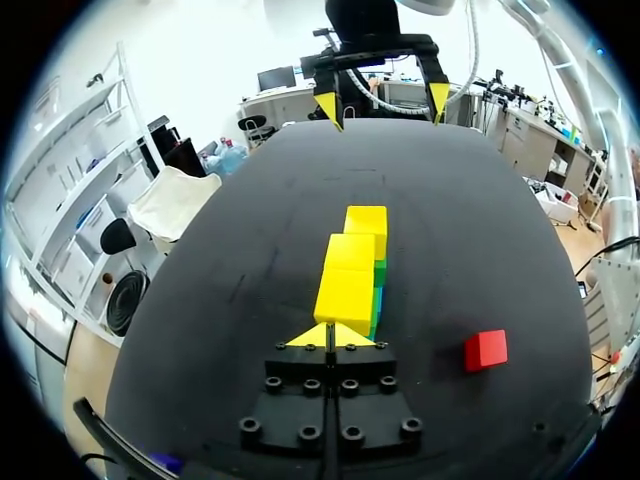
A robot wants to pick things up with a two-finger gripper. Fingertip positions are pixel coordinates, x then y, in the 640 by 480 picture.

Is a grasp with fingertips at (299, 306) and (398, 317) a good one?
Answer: Yes

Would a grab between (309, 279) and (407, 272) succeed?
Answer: Yes

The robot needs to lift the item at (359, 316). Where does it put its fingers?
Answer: [[318, 273], [399, 280]]

